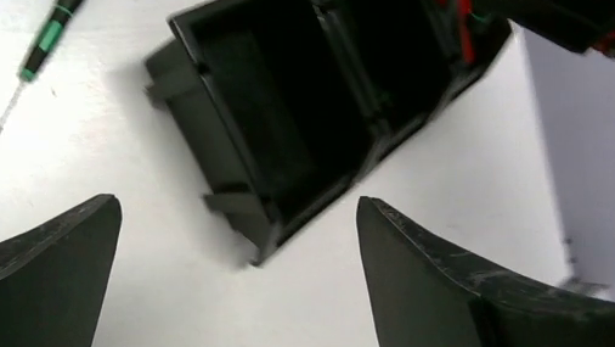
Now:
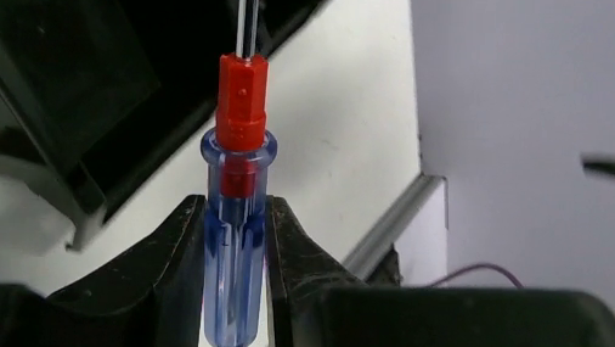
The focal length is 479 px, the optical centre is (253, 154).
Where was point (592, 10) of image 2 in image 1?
out of view
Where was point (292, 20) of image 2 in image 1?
[412, 122]
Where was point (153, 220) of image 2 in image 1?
[307, 267]
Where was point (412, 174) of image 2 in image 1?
[560, 277]
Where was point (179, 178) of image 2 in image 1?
[327, 238]
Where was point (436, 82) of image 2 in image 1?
[579, 187]
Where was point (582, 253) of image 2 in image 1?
out of view
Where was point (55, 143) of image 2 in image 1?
[256, 178]
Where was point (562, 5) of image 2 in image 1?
out of view
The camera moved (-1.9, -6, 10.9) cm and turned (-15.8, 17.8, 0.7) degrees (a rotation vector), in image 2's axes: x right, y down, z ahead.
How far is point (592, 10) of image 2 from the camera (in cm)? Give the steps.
Match in image 1: out of view, so can't triangulate
Estimated depth ≈ 54.2 cm
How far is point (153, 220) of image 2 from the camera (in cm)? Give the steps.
Match in image 1: (307, 267)
Lens distortion: small
Without the rotation = (307, 267) rotated by (15.8, -17.8, -0.7) degrees = (157, 133)
Parallax in y = 133 - 220 = -87 px
Pixels from centre = 133 - 154 = -21 px
Depth = (focal length × move down - pixels from centre × move ahead) / parallax = (479 × (-6) - (-21) × 10.9) / (-87) = (-2874 - (-228.9)) / (-87) = -2645.1 / (-87) = 30.4 cm
